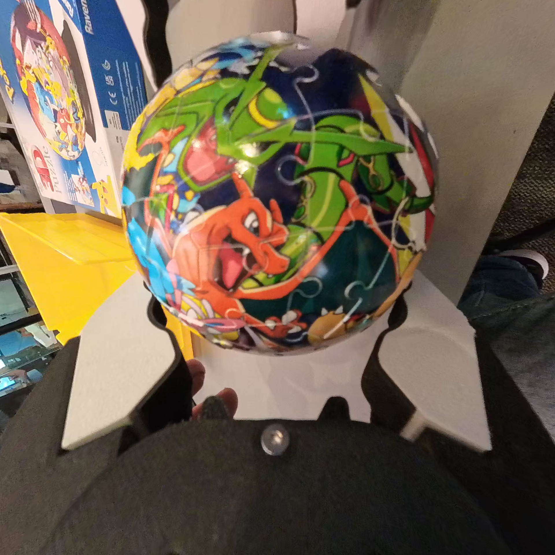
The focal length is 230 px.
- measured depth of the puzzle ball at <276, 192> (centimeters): 5
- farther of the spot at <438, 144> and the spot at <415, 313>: spot at <438, 144>
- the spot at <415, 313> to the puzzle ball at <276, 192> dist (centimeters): 7
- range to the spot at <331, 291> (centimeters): 6
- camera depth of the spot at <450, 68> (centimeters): 11
